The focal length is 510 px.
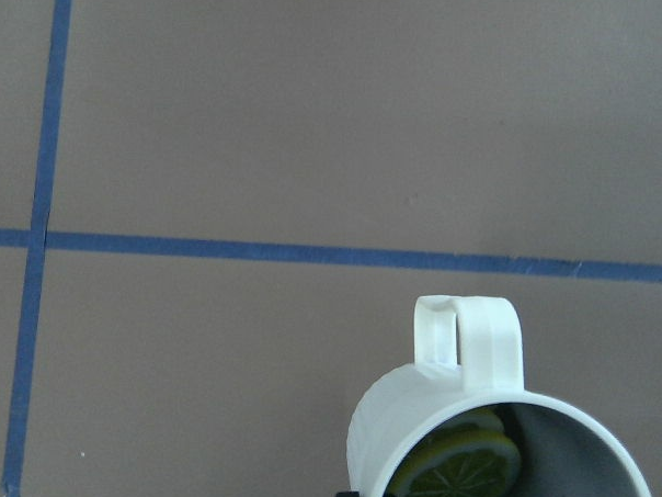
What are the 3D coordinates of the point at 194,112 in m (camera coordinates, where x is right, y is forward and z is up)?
(-0.079, 0.295, 0.079)

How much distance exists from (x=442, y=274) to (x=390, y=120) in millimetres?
95

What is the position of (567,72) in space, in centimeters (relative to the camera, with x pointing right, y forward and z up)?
(14.1, 30.5, 10.5)

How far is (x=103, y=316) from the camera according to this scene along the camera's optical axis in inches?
11.12

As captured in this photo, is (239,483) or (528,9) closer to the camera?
(239,483)

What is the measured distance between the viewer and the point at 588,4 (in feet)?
1.015

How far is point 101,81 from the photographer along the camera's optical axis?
29.5cm

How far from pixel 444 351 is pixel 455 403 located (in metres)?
0.066

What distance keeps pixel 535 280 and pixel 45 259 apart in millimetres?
277

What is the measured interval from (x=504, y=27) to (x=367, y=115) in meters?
0.100

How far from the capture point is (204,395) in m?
0.280

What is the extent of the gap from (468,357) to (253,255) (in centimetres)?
13.8

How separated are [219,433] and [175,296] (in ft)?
0.259

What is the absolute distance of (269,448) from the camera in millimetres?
279

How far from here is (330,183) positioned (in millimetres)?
294

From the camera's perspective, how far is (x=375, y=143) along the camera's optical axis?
297 mm

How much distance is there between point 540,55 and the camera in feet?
1.002

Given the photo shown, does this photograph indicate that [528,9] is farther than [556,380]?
Yes

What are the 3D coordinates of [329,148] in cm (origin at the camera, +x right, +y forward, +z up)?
(-0.1, 29.6, 5.8)

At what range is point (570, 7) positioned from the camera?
309mm
